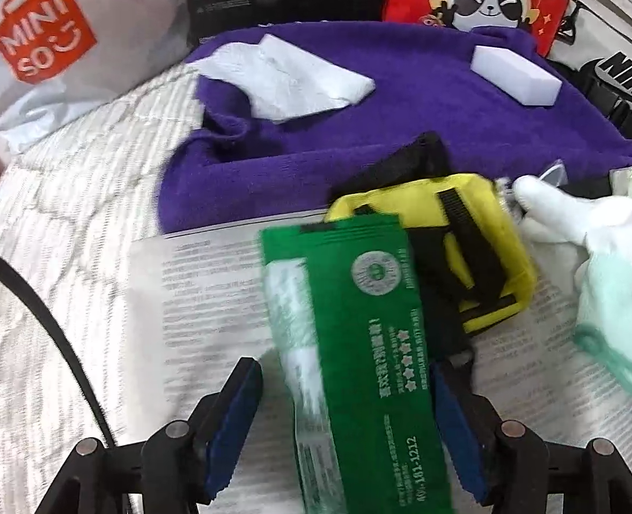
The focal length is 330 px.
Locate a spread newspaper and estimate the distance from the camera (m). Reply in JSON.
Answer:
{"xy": [210, 304], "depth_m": 0.136}

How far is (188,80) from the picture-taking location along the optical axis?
265 millimetres

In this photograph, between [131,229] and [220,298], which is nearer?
[220,298]

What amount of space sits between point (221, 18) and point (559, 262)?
0.368m

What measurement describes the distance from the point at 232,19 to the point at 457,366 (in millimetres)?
363

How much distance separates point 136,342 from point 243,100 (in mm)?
147

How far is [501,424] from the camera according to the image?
6.7 cm

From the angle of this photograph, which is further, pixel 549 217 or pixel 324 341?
pixel 549 217

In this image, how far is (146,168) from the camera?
0.646ft

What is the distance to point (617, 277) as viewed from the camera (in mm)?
110

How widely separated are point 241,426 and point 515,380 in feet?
0.366

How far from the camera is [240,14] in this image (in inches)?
10.60

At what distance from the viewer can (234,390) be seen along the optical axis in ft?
0.304

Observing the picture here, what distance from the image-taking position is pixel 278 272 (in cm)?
11.2

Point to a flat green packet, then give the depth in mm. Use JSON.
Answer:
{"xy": [365, 368], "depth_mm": 99}

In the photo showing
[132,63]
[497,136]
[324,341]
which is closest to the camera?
[324,341]

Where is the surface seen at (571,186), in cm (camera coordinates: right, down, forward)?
(15.8, -4.8, 15.8)

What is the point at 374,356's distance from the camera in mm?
101

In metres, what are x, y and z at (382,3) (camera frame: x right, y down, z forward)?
(0.064, -0.276, 0.273)
